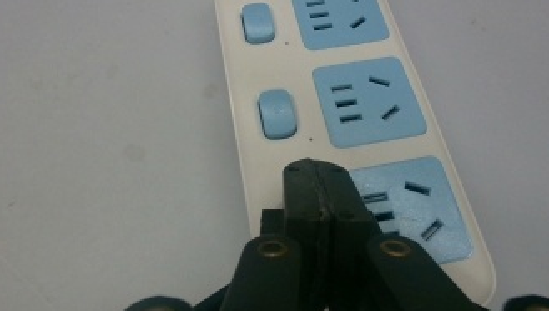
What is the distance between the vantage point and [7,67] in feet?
0.572

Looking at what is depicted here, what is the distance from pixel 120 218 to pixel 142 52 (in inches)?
3.23

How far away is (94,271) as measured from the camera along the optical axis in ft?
0.440

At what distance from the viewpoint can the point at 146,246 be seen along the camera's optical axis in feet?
0.452

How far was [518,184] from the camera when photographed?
14.7 centimetres

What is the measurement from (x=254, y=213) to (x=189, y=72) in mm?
93

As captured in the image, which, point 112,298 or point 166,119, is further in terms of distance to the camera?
point 166,119

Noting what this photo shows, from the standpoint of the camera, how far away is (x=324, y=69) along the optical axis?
5.32 inches

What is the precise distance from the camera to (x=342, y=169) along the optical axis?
9.7cm

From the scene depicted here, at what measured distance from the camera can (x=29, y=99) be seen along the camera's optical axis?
0.546ft

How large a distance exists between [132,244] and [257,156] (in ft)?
0.203

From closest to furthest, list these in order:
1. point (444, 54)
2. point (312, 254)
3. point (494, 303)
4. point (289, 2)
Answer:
1. point (312, 254)
2. point (494, 303)
3. point (289, 2)
4. point (444, 54)

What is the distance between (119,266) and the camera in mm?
135

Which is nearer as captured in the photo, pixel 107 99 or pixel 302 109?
pixel 302 109

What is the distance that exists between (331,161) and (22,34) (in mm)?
169

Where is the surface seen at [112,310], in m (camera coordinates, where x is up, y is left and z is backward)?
(-0.056, 0.058, -0.128)

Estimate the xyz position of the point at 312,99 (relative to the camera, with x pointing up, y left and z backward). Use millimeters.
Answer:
(20, -14, -130)

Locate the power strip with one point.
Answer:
[361, 96]
